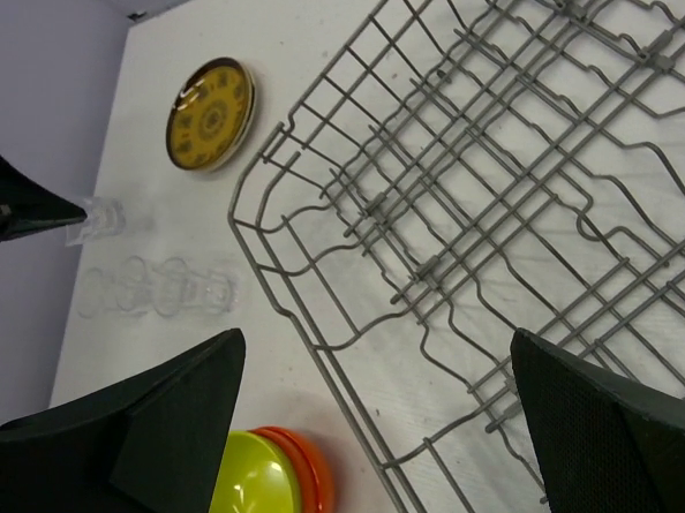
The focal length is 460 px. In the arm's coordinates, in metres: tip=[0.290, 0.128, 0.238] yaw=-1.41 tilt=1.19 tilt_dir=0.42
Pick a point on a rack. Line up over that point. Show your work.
Rack: at (505, 159)
Spot straight below the gripper: (538, 353)
Error right in the image ≈ -0.013 m
Error up in the image ≈ 0.157 m
Image right, in the arm's axes = (cos(yaw), sin(yaw)) = (cos(-1.41), sin(-1.41)) = (0.160, -0.987)
Image up, in the arm's axes = (-sin(yaw), cos(yaw)) = (0.987, 0.160)
Move = error right × image right + error up × image up = -0.013 × (0.160, -0.987) + 0.157 × (0.987, 0.160) = (0.153, 0.038) m
New position = tip + move = (0.290, 0.128) + (0.153, 0.038) = (0.443, 0.166) m
Length of the move = √(0.153² + 0.038²) = 0.158 m
Lined up before moving (within 0.02 m)? 0.158 ≥ 0.02, so no
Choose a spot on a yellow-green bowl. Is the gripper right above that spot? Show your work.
Yellow-green bowl: at (257, 504)
Spot straight below the gripper: (538, 353)
Error right in the image ≈ -0.233 m
Error up in the image ≈ -0.123 m
Image right, in the arm's axes = (cos(yaw), sin(yaw)) = (cos(-1.41), sin(-1.41)) = (0.160, -0.987)
Image up, in the arm's axes = (-sin(yaw), cos(yaw)) = (0.987, 0.160)
Move = error right × image right + error up × image up = -0.233 × (0.160, -0.987) + (-0.123) × (0.987, 0.160) = (-0.159, 0.210) m
New position = tip + move = (0.290, 0.128) + (-0.159, 0.210) = (0.131, 0.338) m
Length of the move = √((-0.159)² + 0.210²) = 0.263 m
Lined up (within 0.02 m)? 0.263 ≥ 0.02, so no
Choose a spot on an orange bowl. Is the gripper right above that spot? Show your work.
Orange bowl: at (321, 469)
Spot straight below the gripper: (538, 353)
Error right in the image ≈ -0.165 m
Error up in the image ≈ -0.089 m
Image right, in the arm's axes = (cos(yaw), sin(yaw)) = (cos(-1.41), sin(-1.41)) = (0.160, -0.987)
Image up, in the arm's axes = (-sin(yaw), cos(yaw)) = (0.987, 0.160)
Move = error right × image right + error up × image up = -0.165 × (0.160, -0.987) + (-0.089) × (0.987, 0.160) = (-0.114, 0.149) m
New position = tip + move = (0.290, 0.128) + (-0.114, 0.149) = (0.176, 0.277) m
Length of the move = √((-0.114)² + 0.149²) = 0.188 m
Lined up (within 0.02 m)? 0.188 ≥ 0.02, so no
